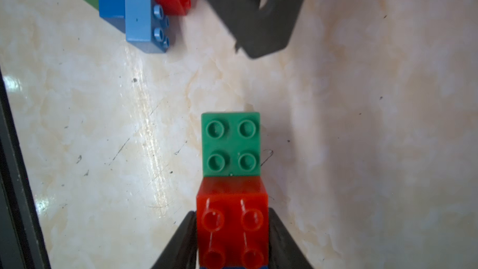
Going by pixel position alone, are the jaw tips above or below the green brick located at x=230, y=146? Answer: In the image, the jaw tips are below the green brick located at x=230, y=146.
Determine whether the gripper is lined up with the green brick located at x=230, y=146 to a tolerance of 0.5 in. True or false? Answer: false
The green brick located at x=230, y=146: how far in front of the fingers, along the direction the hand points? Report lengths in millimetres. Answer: Around 22 mm forward.
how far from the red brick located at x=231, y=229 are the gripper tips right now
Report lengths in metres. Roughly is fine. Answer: 0.01 m.
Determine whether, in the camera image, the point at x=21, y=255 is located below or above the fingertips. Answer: The point at x=21, y=255 appears below the fingertips in the camera image.
